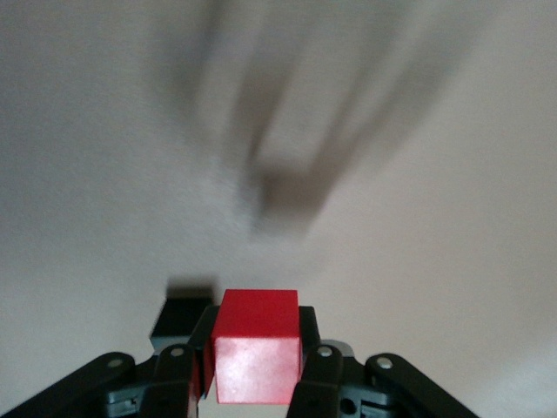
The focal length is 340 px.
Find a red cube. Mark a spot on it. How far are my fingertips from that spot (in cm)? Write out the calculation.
Where the fingertips would meet: pixel (260, 340), depth ≈ 16.4 cm
Red cube: pixel (257, 347), depth ≈ 12.6 cm
Ahead = object depth − fingertip depth = 12.6 − 16.4 = -3.8 cm
Right of the fingertips ≈ 0.1 cm
Down from the fingertips ≈ -1.2 cm
Distance = √(ahead² + right² + down²) = √((-3.8)² + 0.1² + (-1.2)²) = 4.0 cm
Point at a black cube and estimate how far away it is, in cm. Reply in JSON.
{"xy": [180, 320], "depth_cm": 21.1}
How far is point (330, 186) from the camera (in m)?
0.188
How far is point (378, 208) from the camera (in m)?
0.191
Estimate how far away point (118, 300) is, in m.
0.243
